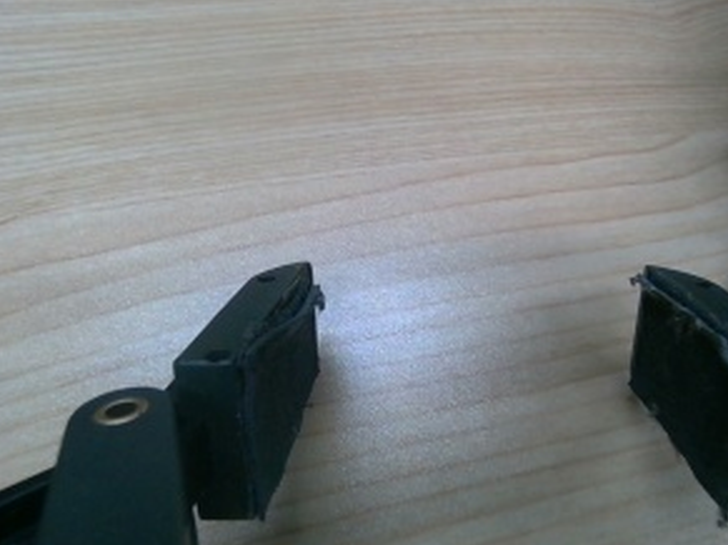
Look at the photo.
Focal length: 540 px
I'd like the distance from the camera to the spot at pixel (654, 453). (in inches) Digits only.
4.0
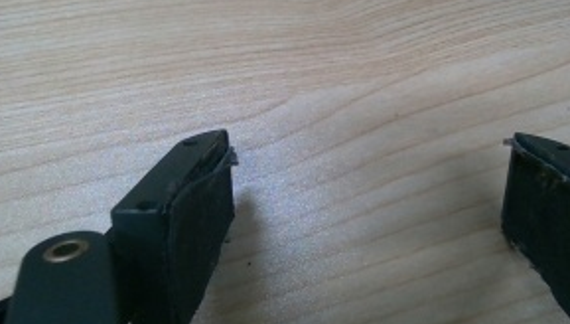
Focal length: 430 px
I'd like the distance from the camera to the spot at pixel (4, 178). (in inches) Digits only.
4.7
